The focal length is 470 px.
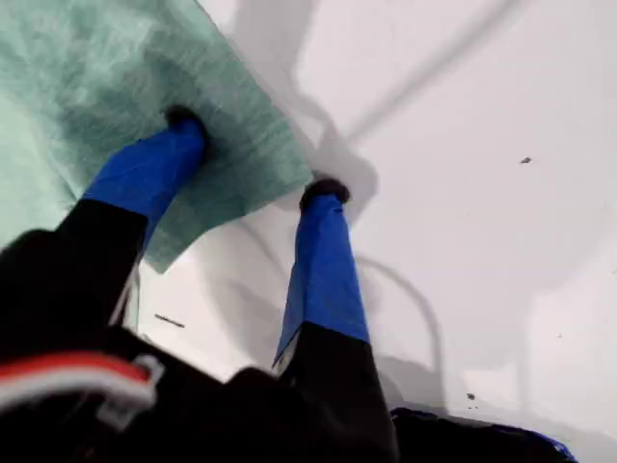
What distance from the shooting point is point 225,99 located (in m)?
0.156

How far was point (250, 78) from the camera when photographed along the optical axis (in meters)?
0.153

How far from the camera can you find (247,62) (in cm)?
15.1

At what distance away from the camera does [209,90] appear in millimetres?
156

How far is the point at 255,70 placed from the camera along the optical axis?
15.2 centimetres

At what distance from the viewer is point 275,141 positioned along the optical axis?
161mm
